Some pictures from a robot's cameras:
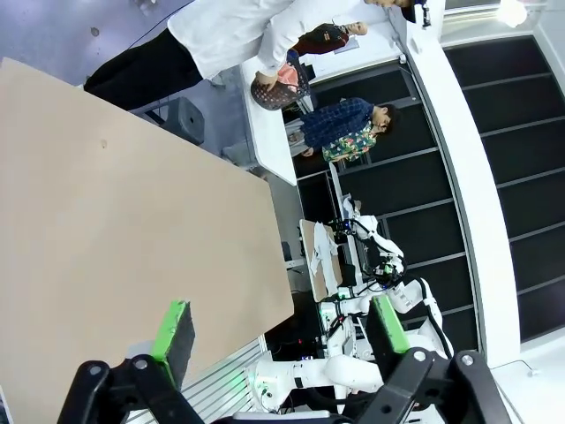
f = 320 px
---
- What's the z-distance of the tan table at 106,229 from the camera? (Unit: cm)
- 52 centimeters
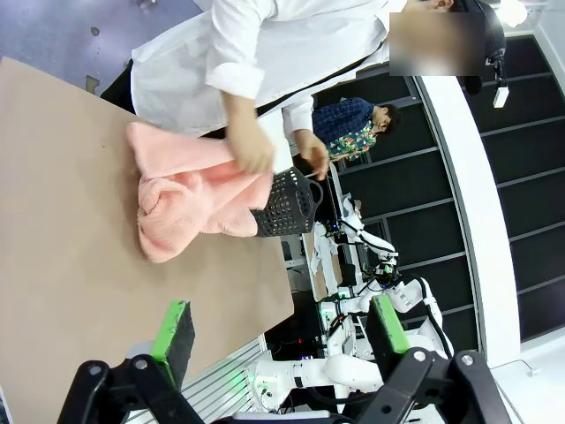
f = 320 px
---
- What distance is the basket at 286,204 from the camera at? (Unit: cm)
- 102 centimeters
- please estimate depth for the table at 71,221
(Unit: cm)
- 44 centimeters
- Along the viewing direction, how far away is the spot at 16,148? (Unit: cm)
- 35 centimeters
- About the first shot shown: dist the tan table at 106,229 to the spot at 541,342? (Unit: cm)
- 448 centimeters
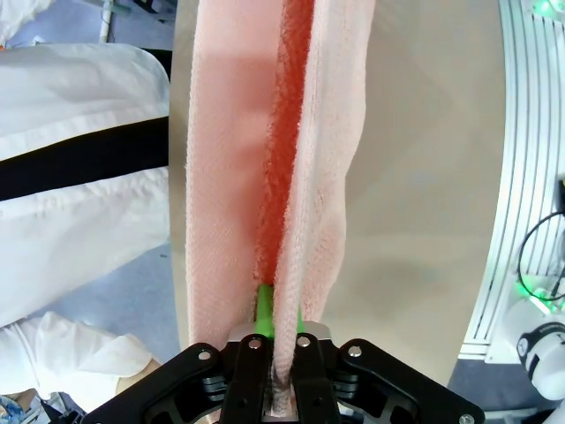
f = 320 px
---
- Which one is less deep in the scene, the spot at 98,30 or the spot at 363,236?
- the spot at 363,236
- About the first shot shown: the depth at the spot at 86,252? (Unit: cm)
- 46 centimeters
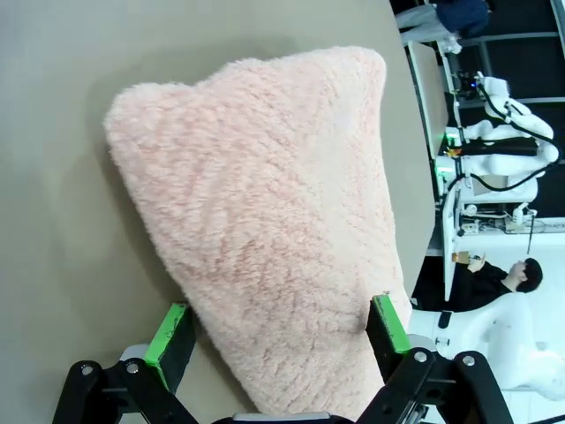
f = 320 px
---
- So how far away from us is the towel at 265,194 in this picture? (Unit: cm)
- 11 centimeters
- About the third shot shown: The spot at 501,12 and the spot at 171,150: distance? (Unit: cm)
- 76 centimeters
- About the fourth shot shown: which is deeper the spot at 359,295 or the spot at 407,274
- the spot at 407,274
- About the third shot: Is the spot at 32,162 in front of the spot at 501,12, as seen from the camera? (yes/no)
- yes
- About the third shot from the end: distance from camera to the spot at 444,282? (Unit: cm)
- 337 centimeters
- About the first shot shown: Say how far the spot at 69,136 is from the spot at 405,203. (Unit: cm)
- 358 centimeters
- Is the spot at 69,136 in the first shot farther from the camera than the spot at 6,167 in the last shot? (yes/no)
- yes
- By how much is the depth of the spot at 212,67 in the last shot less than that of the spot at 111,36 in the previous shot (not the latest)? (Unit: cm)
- 140 centimeters
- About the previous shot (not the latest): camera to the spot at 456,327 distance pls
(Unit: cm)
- 50 centimeters
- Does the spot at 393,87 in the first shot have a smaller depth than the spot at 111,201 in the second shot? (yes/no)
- no
